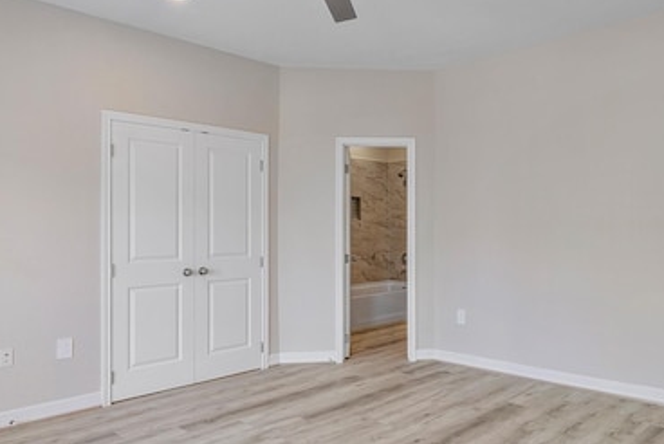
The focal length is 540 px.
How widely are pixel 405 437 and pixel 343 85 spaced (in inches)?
125

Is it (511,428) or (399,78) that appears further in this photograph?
(399,78)

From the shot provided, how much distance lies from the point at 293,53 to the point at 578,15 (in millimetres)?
2303

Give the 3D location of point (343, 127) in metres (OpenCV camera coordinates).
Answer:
(0.14, -0.87, 5.04)

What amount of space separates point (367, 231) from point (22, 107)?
5.35m

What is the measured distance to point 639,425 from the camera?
310 centimetres

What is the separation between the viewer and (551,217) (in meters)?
4.13

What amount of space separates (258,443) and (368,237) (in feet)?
17.9

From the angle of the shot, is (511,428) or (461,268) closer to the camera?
(511,428)

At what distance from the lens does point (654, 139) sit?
3515mm

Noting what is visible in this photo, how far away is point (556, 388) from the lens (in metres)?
3.91

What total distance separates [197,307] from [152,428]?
115cm

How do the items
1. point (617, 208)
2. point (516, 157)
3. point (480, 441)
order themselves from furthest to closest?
point (516, 157)
point (617, 208)
point (480, 441)

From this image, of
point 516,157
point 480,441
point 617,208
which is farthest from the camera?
point 516,157

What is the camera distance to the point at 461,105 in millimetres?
4803

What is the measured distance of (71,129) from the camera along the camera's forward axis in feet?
13.1

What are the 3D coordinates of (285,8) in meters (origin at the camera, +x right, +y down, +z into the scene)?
(-0.28, -1.42, 3.73)

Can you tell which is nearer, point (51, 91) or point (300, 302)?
point (51, 91)

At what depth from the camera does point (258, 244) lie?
494 centimetres

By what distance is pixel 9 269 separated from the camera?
148 inches

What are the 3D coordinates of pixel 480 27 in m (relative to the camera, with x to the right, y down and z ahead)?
(1.12, -1.44, 3.92)

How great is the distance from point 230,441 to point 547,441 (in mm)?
1840

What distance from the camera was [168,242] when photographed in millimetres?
4396
